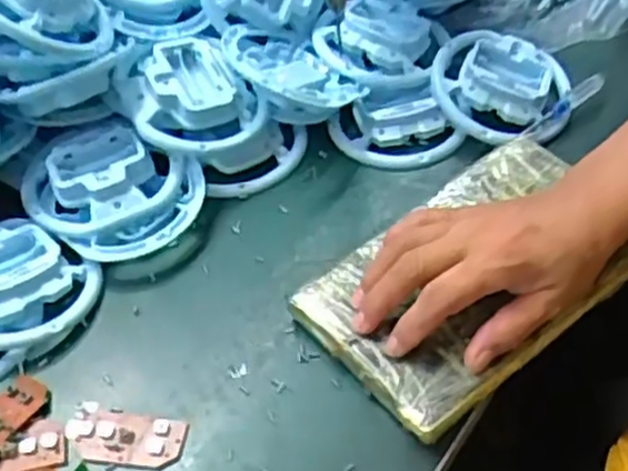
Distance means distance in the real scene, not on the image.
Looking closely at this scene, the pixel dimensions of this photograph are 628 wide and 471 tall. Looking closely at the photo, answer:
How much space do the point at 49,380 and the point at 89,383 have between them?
0.080 ft

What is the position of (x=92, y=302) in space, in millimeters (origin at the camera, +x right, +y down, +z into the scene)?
(-136, 42, 504)

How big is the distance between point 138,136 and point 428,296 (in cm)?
23.3

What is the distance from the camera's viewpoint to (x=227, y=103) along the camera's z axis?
541mm

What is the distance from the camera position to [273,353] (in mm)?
474

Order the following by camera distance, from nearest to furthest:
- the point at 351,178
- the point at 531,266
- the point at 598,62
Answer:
the point at 531,266, the point at 351,178, the point at 598,62

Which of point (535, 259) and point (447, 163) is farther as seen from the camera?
point (447, 163)

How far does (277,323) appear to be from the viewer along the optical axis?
0.486m

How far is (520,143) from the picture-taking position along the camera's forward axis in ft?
1.758

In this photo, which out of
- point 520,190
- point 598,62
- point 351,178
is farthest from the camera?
point 598,62

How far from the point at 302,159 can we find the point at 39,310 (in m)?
0.203

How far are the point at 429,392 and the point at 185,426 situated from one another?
13.9 centimetres

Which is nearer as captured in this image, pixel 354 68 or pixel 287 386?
pixel 287 386

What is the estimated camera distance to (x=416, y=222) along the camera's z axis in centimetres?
45.7

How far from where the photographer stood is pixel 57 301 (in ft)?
1.655

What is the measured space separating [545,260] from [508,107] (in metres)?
0.180

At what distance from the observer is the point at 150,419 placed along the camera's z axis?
44.9cm

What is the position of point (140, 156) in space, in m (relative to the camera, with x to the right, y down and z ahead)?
(-0.113, -0.051, 0.537)

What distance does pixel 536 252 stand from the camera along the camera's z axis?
41.1 centimetres

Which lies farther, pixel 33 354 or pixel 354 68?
pixel 354 68

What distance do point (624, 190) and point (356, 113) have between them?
8.57 inches

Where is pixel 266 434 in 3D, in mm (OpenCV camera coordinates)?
(-26, 111, 439)

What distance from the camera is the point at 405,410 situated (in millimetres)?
416
